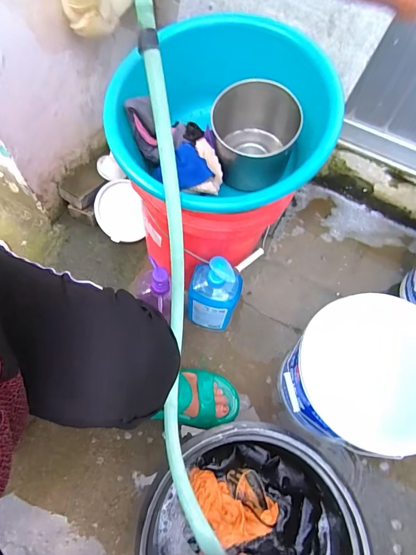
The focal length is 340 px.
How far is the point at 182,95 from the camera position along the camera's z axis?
0.679 meters

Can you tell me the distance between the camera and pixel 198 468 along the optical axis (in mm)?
663

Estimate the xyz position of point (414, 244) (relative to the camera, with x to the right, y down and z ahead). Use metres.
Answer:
(0.614, -0.095, 1.037)

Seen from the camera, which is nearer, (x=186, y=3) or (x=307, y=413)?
(x=307, y=413)

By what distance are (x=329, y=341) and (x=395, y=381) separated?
128 millimetres

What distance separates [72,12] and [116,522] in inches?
39.65

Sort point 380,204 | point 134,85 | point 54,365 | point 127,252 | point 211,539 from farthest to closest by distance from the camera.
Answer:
1. point 380,204
2. point 127,252
3. point 134,85
4. point 211,539
5. point 54,365

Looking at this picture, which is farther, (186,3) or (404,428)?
(186,3)

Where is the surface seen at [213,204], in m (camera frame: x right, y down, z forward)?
(0.007, -0.102, 0.484)

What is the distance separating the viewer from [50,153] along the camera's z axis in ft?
2.665

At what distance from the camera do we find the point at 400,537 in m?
0.694

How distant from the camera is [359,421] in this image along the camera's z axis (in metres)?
0.589

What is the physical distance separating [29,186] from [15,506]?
709 mm

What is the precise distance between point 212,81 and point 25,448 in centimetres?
85.5

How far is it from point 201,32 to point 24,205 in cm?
63.7

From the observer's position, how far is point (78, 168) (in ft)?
3.044

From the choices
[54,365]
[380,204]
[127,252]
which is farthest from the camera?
[380,204]

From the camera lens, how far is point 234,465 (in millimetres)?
663

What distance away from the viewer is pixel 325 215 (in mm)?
1057

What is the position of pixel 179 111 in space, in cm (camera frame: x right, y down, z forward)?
(-6.0, -33.3, 69.6)

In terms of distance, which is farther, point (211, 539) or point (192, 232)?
point (192, 232)

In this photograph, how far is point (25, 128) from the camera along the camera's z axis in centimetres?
71.2

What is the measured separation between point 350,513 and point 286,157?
0.609 m
